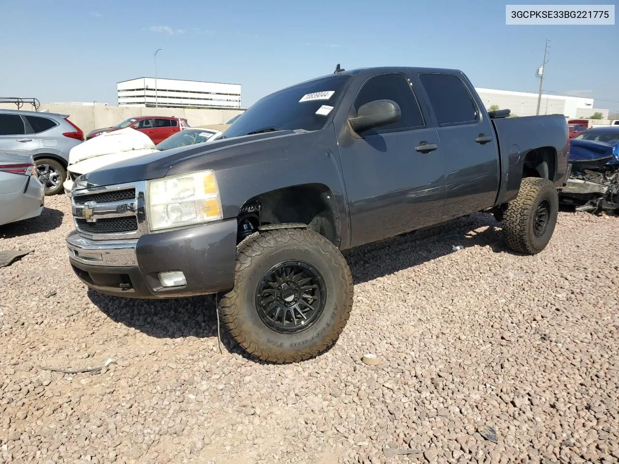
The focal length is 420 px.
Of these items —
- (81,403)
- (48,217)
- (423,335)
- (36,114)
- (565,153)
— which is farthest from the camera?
(36,114)

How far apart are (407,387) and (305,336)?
2.42ft

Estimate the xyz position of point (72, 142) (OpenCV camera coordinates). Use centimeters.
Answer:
(-491, -185, 873)

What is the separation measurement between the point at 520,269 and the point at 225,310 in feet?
11.0

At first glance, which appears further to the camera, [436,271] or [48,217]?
[48,217]

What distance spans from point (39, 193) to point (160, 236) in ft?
15.8

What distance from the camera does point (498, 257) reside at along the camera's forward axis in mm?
4863

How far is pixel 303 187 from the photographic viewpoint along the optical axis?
2.97 m

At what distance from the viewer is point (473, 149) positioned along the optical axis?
13.1 feet

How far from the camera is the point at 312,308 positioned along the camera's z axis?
291cm

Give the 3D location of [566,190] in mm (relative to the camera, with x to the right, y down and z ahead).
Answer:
(4273, -695, 7008)

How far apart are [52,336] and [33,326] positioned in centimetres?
25

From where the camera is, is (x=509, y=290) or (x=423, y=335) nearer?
(x=423, y=335)

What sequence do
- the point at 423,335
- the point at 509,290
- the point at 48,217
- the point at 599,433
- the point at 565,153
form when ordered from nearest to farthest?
the point at 599,433 → the point at 423,335 → the point at 509,290 → the point at 565,153 → the point at 48,217

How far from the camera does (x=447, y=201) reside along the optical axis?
3.79 metres

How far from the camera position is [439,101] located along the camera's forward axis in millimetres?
3996

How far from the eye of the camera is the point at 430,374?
108 inches

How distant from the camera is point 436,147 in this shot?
3.67 metres

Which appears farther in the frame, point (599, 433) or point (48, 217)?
point (48, 217)

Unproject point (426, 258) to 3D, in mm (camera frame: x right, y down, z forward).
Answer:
(1357, 311, 4879)

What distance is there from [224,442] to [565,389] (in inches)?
78.9

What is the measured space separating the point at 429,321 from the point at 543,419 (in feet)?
4.10

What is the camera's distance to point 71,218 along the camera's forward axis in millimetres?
6957
